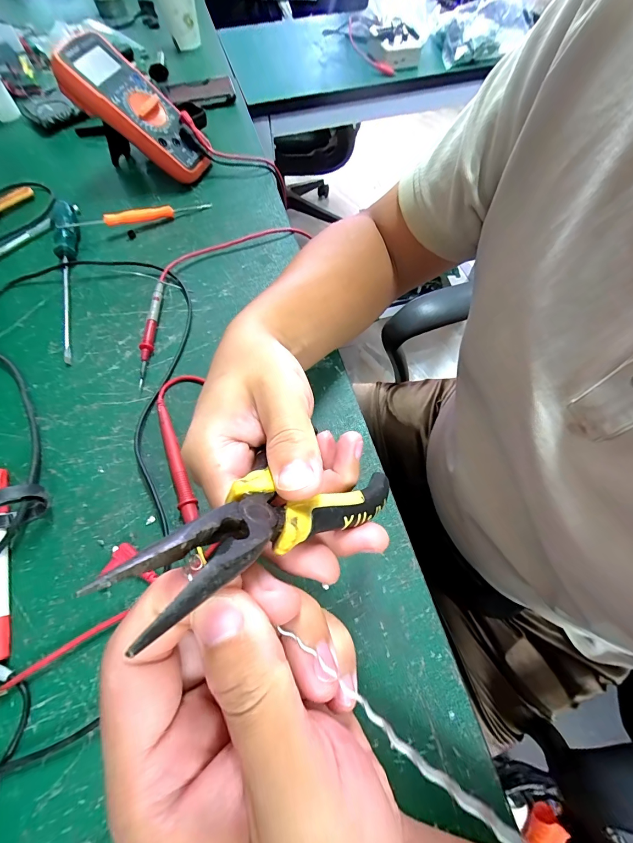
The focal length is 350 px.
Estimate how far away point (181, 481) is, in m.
0.27
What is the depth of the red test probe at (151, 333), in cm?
34.9
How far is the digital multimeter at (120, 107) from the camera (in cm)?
43.2
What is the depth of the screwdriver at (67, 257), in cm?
38.0
